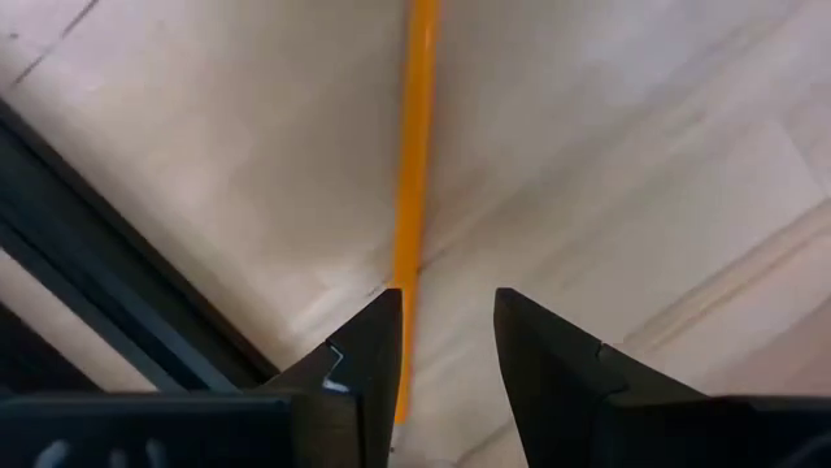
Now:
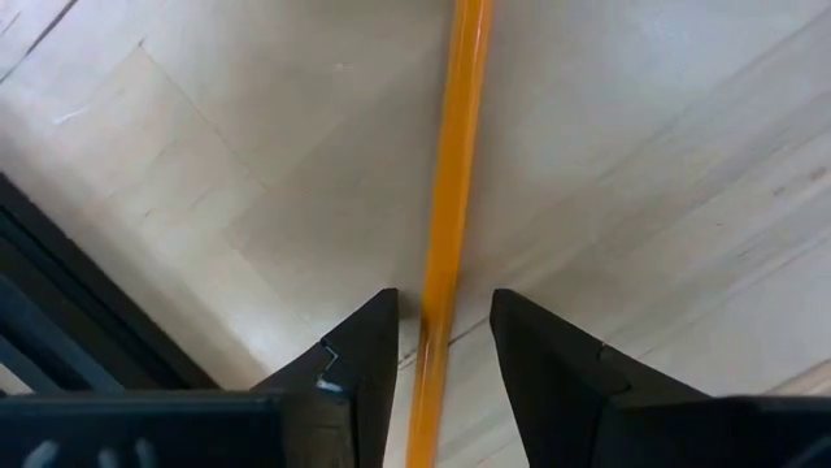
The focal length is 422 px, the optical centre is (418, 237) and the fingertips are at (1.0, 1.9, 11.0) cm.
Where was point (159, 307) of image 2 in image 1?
[197, 272]
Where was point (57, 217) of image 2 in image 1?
[87, 174]
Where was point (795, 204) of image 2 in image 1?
[685, 142]
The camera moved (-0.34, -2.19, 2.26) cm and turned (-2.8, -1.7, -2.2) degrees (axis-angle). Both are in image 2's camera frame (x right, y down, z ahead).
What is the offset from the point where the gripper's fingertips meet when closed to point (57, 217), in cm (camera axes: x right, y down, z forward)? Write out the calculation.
Same point in image 1: (87, 174)
Lens distortion: small
With the camera's turn undone = (87, 174) rotated by (2.8, 1.7, 2.2) degrees = (107, 142)
Parallax in y = 142 - 217 = -75 px
Pixels from centre = 142 - 237 = -95 px
Depth = (focal length × move down - pixels from centre × move ahead) / parallax = (422 × (-2.19) - (-95) × 2.26) / (-75) = (-924.18 - (-214.7)) / (-75) = -709.48 / (-75) = 9.5 cm
Right of the camera = (x - centre x) × depth / focal length = (57 - 418) × 9.5 / 422 = -8.1 cm
Down from the camera = (y - centre y) × depth / focal length = (217 - 237) × 9.5 / 422 = -0.5 cm
From the fingertips = (right, down, depth) - fingertips = (-8.1, -0.5, 9.5) - (1.0, 1.9, 11.0) = (-9.1, -2.4, -1.5) cm
Between the fingers? no
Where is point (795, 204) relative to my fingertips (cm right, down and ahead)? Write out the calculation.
Same point in image 1: (685, 142)
Lens distortion: small
With the camera's turn undone = (685, 142) rotated by (2.8, 1.7, 2.2) degrees = (710, 129)
Parallax in x = 710 - 795 = -85 px
Pixels from centre = 710 - 418 = 292 px
Depth = (focal length × move right - pixels from centre × move ahead) / parallax = (422 × (-0.34) - 292 × 2.26) / (-85) = (-143.48 - 659.92) / (-85) = -803.4 / (-85) = 9.5 cm
Right of the camera ≈ 8.6 cm
Down from the camera ≈ -0.7 cm
From the fingertips = (right, down, depth) - fingertips = (8.6, -0.7, 9.5) - (1.0, 1.9, 11.0) = (7.6, -2.6, -1.5) cm
Between the fingers? no
